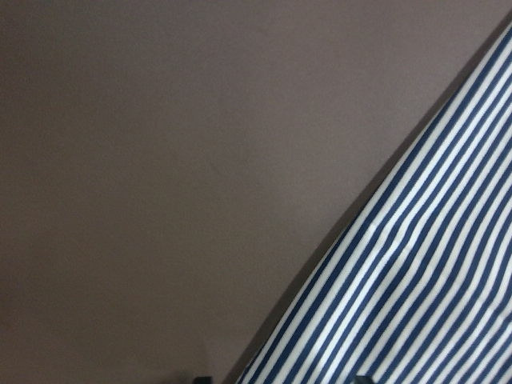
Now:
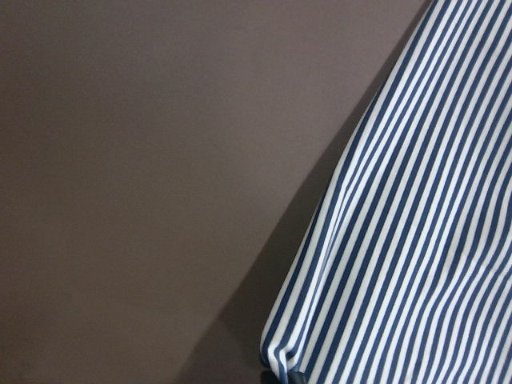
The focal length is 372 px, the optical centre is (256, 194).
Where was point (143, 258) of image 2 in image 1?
[108, 290]
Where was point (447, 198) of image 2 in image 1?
[481, 263]
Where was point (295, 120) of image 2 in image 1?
[315, 147]
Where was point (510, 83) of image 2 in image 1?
out of view
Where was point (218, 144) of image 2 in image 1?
[219, 163]
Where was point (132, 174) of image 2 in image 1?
[110, 184]
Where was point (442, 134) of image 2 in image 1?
[484, 187]
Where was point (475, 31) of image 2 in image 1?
out of view
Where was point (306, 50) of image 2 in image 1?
[339, 65]
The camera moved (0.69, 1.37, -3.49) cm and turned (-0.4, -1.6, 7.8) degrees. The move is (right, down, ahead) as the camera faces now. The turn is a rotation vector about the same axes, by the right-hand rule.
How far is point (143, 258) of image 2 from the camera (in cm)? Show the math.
Same point in image 1: (108, 290)
Lens distortion: small
Corrected for the turn = (108, 290) rotated by (0.4, 1.6, -7.8) degrees = (134, 305)
Parallax in y = 305 - 258 = 47 px
Pixels from centre = 305 - 194 = 111 px
Depth = (focal length × move down - pixels from centre × move ahead) / parallax = (372 × 1.37 - 111 × (-3.49)) / 47 = (509.64 - (-387.39)) / 47 = 897.03 / 47 = 19.1 cm
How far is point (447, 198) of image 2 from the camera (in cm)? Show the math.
Same point in image 1: (481, 263)
Lens distortion: small
Corrected for the turn = (481, 263) rotated by (0.4, 1.6, -7.8) degrees = (502, 229)
Parallax in x = 502 - 447 = 55 px
Pixels from centre = 502 - 256 = 246 px
Depth = (focal length × move right - pixels from centre × move ahead) / parallax = (372 × 0.69 - 246 × (-3.49)) / 55 = (256.68 - (-858.54)) / 55 = 1115.22 / 55 = 20.3 cm
